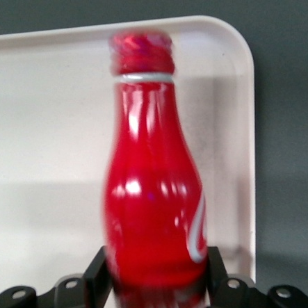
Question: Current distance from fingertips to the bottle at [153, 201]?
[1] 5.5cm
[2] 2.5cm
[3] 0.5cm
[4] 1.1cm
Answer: 1

